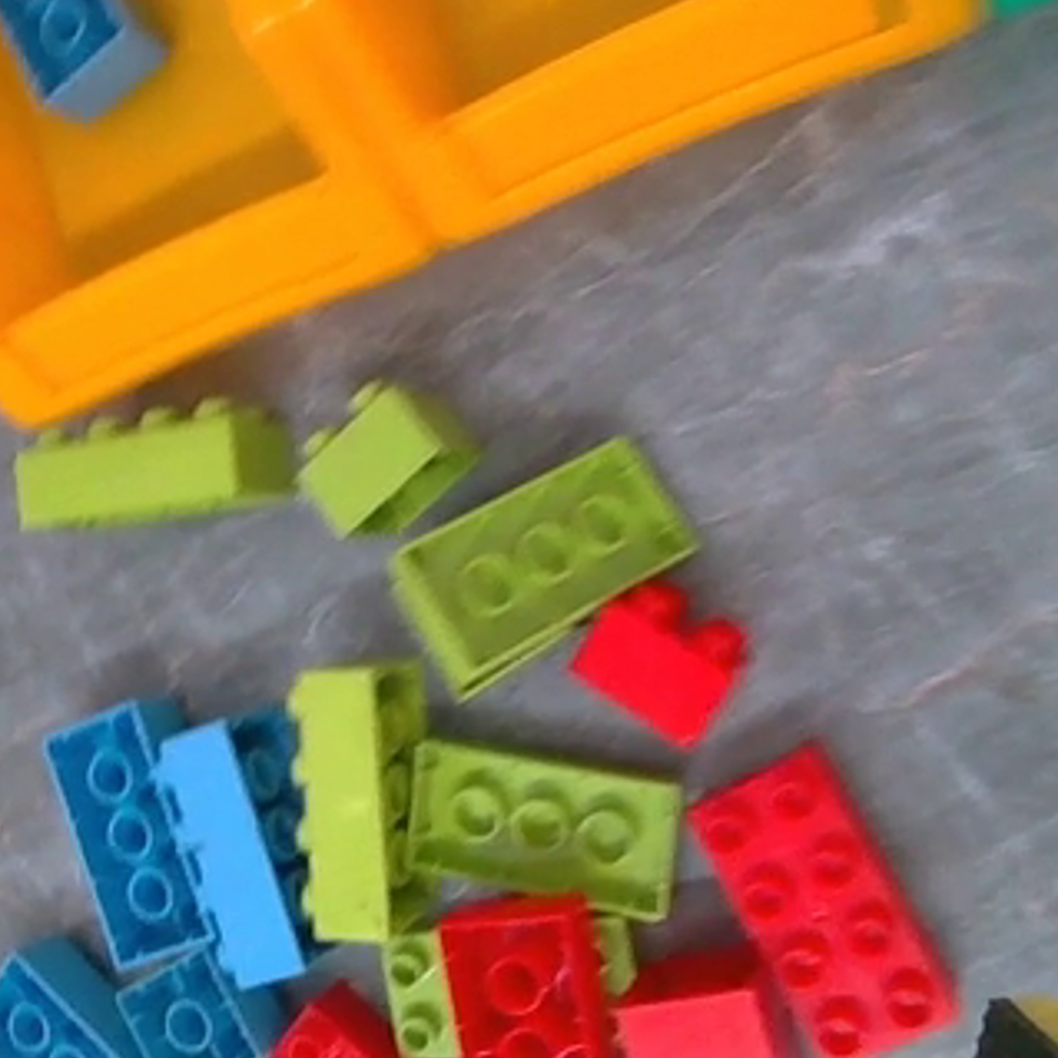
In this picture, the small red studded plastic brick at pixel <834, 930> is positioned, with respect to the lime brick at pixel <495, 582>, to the right.
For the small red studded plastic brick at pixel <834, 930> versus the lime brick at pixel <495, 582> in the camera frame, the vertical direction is down.
